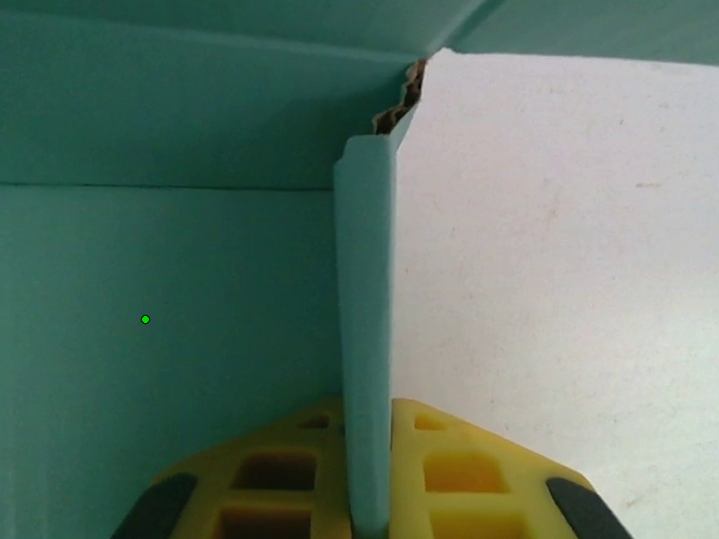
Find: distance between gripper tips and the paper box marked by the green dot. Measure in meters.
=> around 0.047m
